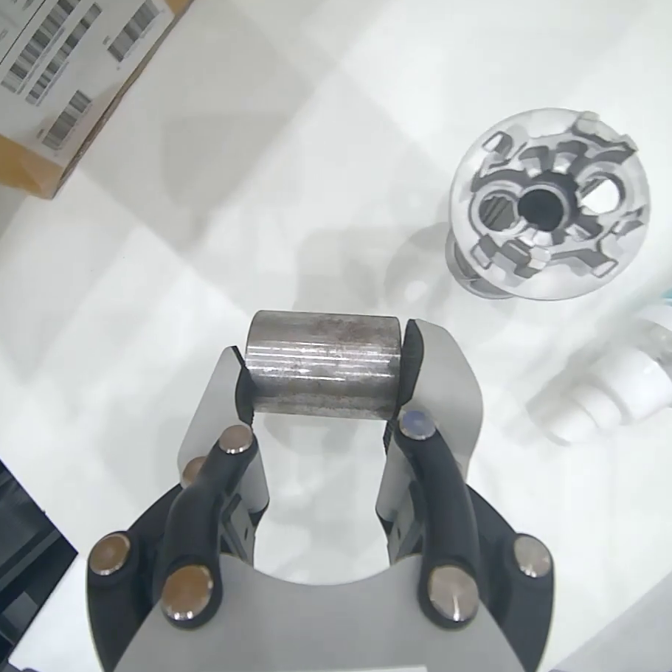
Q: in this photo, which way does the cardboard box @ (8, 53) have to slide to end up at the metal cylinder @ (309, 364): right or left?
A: Right.
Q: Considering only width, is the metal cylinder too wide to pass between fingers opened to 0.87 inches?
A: Yes.
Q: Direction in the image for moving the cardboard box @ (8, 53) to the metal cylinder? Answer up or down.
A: Down.
